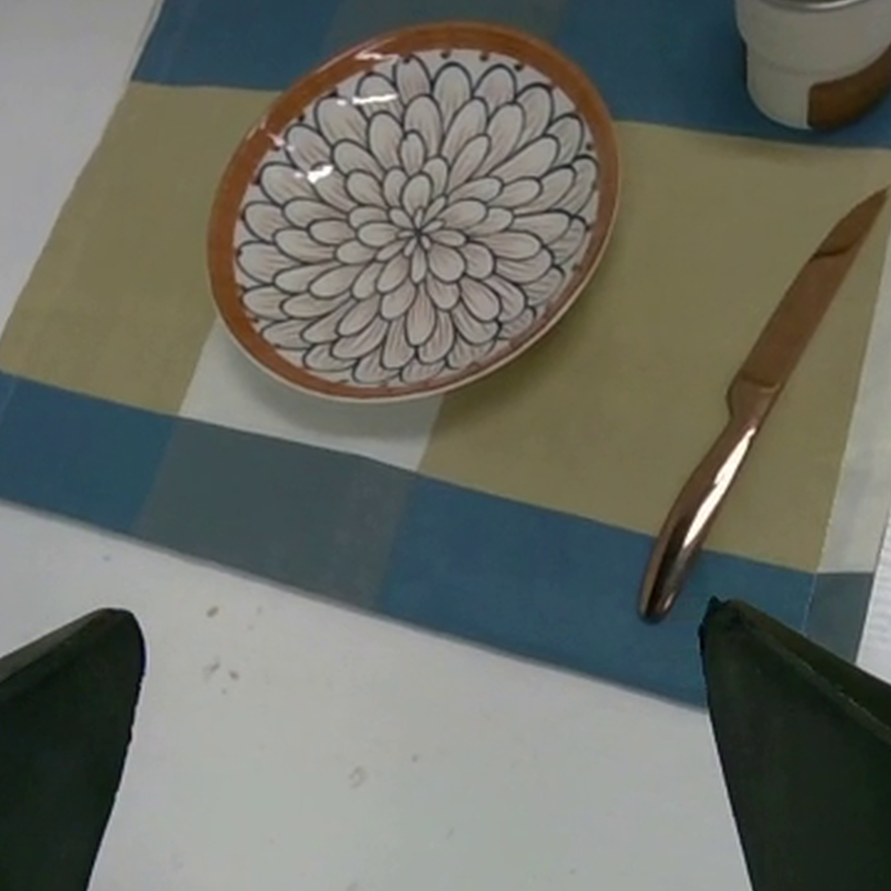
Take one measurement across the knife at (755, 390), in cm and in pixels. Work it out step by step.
Physical span ~ 20.1 cm
Opposite edges: (639, 610), (854, 206)
Span in pixels = sqrt((854 - 639)**2 + (610 - 206)**2) = 458 px
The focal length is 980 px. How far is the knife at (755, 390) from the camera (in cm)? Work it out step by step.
Distance from the camera = focal length * physical span / span in pixels = 980 * 20.1 / 458 = 43.0 cm
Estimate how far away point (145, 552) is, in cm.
48.6
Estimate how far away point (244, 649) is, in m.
0.454
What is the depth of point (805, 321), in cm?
41.7
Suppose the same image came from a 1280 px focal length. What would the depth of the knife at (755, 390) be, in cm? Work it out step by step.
Distance from the camera = focal length * physical span / span in pixels = 1280 * 20.1 / 458 = 56.2 cm
